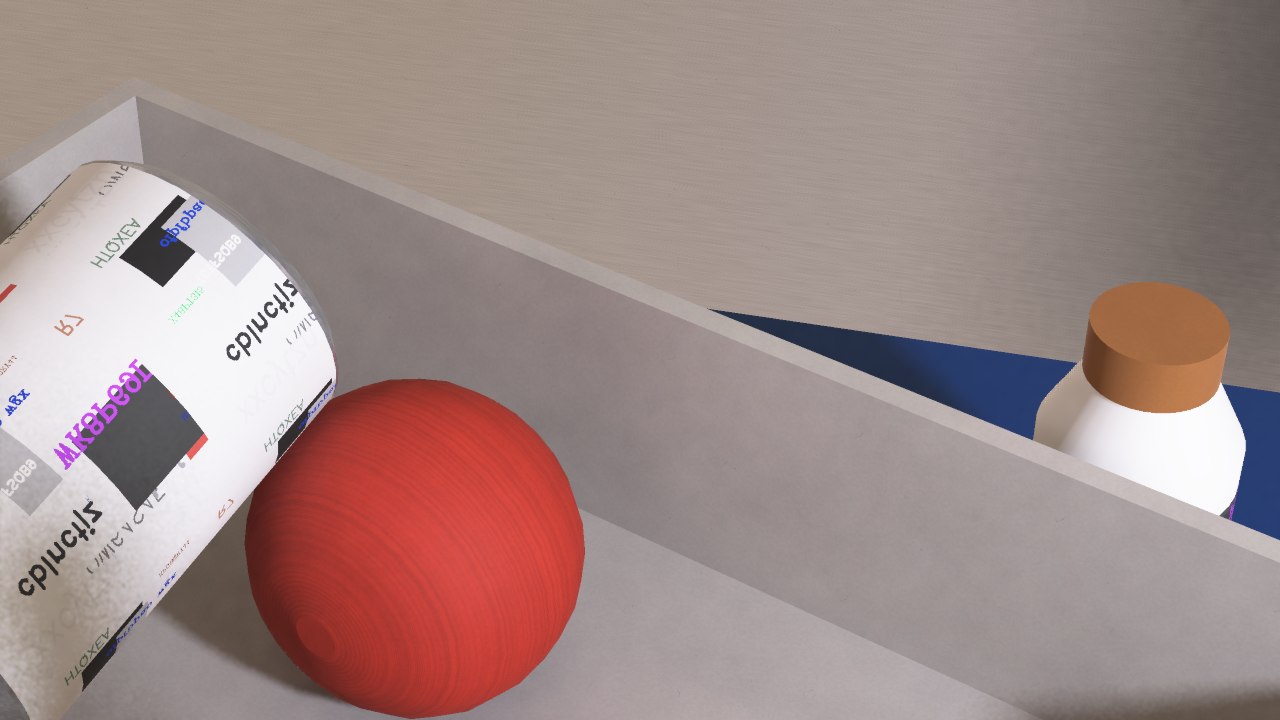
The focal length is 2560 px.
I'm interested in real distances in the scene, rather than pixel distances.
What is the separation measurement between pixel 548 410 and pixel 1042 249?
1.28 meters

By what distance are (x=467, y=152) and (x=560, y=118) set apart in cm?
8.6

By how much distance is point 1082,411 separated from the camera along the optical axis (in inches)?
21.90

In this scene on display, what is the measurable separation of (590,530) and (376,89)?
1423 millimetres

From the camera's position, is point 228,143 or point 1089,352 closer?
point 1089,352

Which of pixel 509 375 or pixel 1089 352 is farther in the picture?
pixel 509 375

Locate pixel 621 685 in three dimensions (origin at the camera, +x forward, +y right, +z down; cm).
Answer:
(59.6, -0.4, 7.6)

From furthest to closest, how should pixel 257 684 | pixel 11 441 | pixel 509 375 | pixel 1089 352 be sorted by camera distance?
pixel 509 375 → pixel 257 684 → pixel 1089 352 → pixel 11 441

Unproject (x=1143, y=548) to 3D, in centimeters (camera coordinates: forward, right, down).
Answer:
(54.6, 10.7, 4.0)

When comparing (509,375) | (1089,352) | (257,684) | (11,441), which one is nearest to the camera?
(11,441)

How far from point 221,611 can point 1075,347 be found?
1.23 m

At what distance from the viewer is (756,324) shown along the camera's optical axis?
0.71 m

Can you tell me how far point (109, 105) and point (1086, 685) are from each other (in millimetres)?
286

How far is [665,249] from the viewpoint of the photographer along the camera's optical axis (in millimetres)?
1858

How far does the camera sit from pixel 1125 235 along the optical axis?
1.88 metres

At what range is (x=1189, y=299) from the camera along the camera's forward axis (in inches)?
21.96

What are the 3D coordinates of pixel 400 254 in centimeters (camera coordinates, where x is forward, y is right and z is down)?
(63.4, -5.9, -2.6)

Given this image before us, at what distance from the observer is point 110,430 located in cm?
50.2

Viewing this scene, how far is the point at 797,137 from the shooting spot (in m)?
1.98

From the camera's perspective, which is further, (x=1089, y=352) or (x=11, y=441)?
(x=1089, y=352)

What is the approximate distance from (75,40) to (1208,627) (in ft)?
5.46

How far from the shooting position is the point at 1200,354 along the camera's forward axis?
0.54m

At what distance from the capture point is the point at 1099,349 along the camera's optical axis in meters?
0.55
